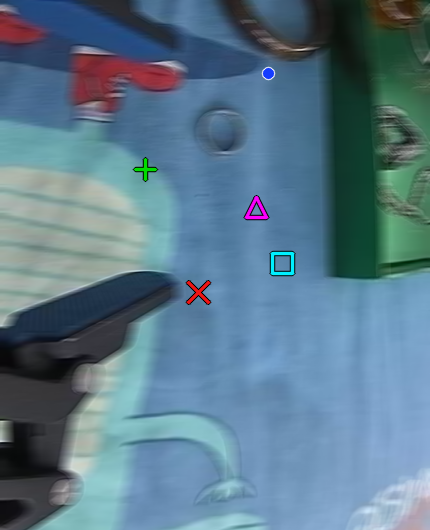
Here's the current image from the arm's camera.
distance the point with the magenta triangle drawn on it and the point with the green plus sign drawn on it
5.8 centimetres

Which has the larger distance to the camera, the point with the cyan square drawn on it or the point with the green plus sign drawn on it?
the point with the cyan square drawn on it

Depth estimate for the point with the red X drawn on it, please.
18.0 centimetres

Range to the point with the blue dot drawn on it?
19.3 centimetres

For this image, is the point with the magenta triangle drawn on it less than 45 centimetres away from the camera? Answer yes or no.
yes

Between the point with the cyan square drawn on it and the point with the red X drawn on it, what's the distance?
5.0 centimetres

